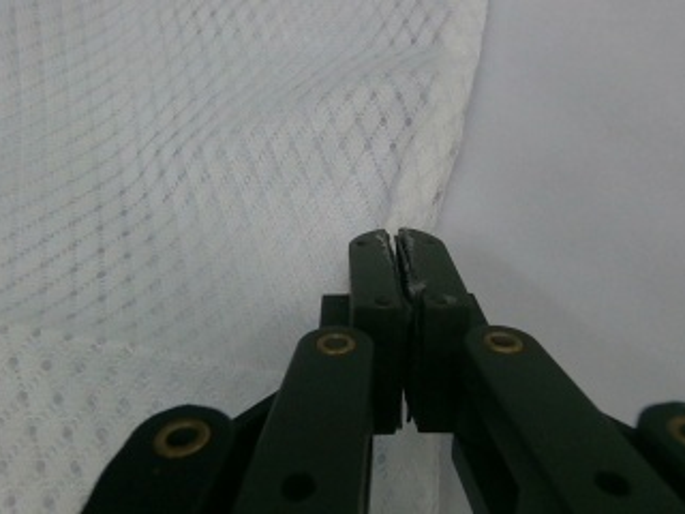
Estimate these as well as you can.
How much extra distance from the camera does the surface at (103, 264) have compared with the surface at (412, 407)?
7.6 cm
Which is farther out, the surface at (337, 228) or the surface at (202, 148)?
The surface at (202, 148)
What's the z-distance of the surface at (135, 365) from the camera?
13.7 cm
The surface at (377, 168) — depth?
15.1 cm
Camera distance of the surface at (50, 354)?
14.2 cm
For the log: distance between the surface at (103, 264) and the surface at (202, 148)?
5.3 cm
